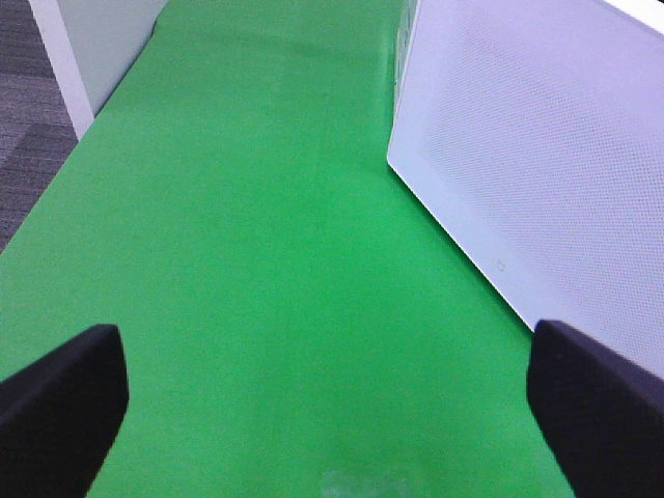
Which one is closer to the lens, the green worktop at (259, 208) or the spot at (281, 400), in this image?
the spot at (281, 400)
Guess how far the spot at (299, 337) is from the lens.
approx. 41.2 centimetres
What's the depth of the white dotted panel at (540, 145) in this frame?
approx. 34.7 centimetres
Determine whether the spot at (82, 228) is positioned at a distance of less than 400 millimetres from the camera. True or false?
false
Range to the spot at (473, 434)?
approx. 36.8 centimetres
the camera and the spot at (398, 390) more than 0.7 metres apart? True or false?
false
